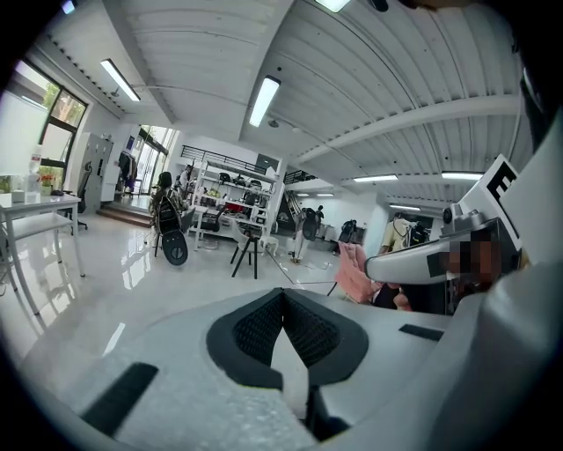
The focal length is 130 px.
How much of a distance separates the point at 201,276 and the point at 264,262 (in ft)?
4.22

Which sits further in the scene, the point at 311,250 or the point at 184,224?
the point at 311,250

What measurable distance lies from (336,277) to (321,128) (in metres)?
2.76

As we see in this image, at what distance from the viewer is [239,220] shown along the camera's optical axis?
3.23 m

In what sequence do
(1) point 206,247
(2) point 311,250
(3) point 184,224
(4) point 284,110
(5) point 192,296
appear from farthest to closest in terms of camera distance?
(2) point 311,250
(1) point 206,247
(4) point 284,110
(3) point 184,224
(5) point 192,296

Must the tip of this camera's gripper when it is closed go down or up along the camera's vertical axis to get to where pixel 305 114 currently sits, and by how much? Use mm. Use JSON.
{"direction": "up", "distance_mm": 2022}

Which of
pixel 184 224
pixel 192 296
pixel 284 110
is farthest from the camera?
pixel 284 110

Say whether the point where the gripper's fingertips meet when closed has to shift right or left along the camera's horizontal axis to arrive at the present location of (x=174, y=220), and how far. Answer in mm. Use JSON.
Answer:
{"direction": "left", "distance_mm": 1396}

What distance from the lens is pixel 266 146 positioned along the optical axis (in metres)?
3.63

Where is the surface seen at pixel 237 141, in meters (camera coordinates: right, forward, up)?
(-1.220, 3.348, 2.324)

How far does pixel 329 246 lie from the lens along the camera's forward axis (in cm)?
550.4

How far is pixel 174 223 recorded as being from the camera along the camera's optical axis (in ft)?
4.89

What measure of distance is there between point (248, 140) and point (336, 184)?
3489mm

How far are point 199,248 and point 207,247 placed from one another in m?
0.18

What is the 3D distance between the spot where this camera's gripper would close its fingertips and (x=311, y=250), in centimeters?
477.1

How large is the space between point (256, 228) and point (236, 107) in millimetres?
3251

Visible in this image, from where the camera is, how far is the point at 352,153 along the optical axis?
280.7cm

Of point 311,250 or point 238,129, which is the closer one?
point 238,129

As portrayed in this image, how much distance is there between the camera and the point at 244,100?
1.75 meters

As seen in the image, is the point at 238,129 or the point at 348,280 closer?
the point at 348,280

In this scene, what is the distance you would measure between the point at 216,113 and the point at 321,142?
8.117 ft

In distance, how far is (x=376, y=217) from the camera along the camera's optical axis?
15.288 feet

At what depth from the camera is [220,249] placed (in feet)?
8.60

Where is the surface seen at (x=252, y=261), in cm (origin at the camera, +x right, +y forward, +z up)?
(-54.9, 253.2, -76.2)

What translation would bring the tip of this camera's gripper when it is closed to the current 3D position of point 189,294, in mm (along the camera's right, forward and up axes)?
(-970, 1042, -716)

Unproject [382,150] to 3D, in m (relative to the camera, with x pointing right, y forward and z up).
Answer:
(2.183, 2.203, 1.547)

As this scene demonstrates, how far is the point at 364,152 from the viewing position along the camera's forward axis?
8.423 feet
